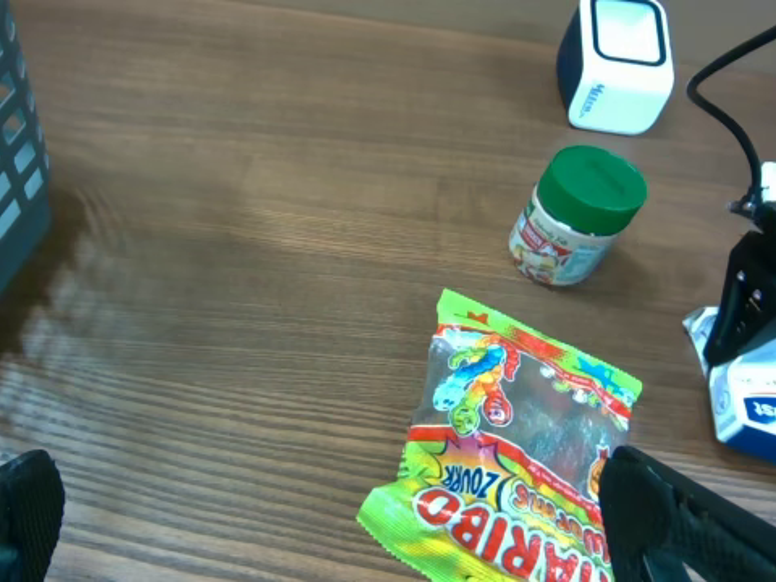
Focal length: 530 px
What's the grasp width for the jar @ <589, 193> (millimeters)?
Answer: My estimate is 62 millimeters.
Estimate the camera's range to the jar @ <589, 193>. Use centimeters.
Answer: I'd estimate 33.9 centimeters.
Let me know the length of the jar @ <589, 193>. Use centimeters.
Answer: It's 10.0 centimeters long.
